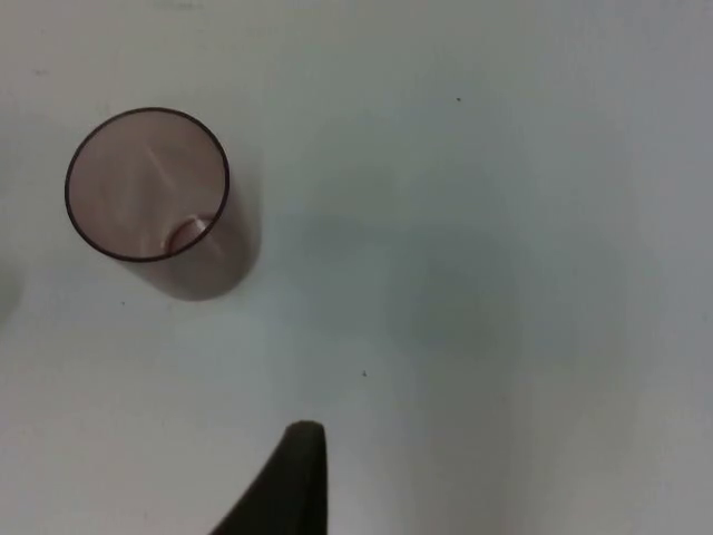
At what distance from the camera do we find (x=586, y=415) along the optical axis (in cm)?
34.9

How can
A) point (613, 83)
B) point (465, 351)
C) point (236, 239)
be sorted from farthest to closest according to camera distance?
point (613, 83)
point (465, 351)
point (236, 239)

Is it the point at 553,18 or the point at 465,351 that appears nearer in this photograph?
the point at 465,351

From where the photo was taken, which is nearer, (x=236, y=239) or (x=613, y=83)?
(x=236, y=239)

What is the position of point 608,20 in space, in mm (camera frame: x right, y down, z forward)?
(152, -160, 412)

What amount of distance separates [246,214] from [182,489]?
0.151m

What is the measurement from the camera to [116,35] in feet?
1.377

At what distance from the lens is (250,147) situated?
1.300 ft

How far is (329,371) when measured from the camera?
35.9 cm

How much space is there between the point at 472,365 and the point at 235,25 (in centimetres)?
25.0

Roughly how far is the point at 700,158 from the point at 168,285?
298 millimetres

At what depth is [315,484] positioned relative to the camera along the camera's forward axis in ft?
0.307

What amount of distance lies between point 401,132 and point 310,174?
5.9 cm

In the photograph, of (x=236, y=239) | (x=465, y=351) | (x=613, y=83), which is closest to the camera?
(x=236, y=239)

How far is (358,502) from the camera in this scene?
1.119ft

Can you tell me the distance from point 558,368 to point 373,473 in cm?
11.0

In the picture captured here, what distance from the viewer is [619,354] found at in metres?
0.357

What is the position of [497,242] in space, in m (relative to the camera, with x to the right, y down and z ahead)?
(0.079, -0.025, 0.376)

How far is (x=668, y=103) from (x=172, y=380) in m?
0.321

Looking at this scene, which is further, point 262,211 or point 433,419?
point 262,211

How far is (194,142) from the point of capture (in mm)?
304

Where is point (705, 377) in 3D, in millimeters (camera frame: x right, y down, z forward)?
(180, 47, 353)

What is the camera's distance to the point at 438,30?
414mm
